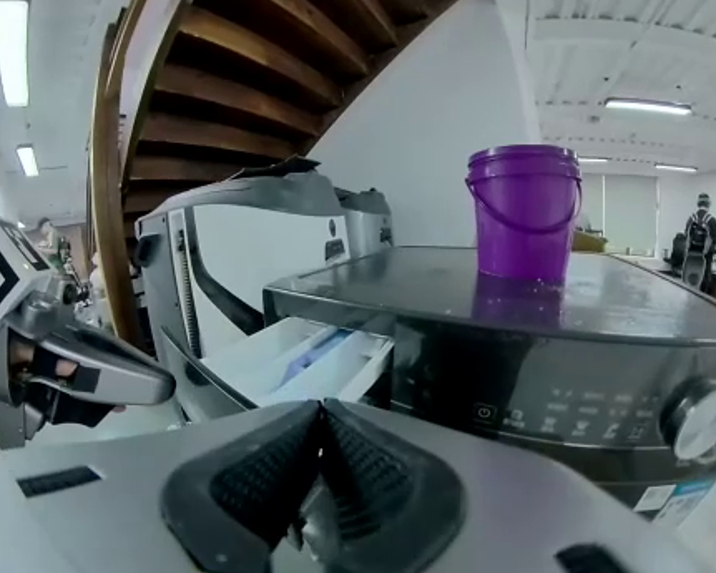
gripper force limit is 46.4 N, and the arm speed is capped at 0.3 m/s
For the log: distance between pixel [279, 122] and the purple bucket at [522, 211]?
~1596 mm
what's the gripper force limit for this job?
46.4 N
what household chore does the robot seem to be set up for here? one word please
laundry
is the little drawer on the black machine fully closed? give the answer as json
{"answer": "no"}
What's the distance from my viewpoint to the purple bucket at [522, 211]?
Looks like 290 mm.
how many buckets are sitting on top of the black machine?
there is one bucket on top of it.
